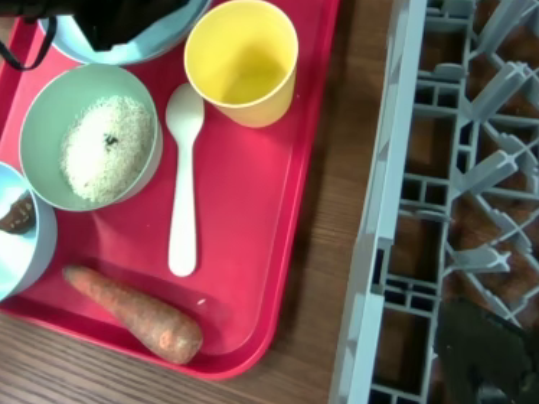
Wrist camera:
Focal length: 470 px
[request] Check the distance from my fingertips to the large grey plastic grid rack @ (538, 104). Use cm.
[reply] Something like 32.4 centimeters.
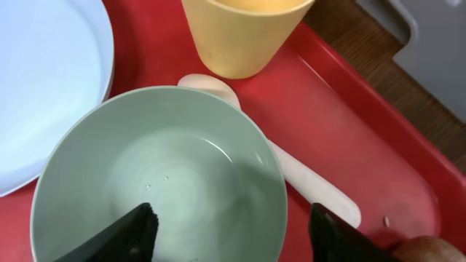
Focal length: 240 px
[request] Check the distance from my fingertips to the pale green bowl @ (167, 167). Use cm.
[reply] Something like 7.6 centimeters.
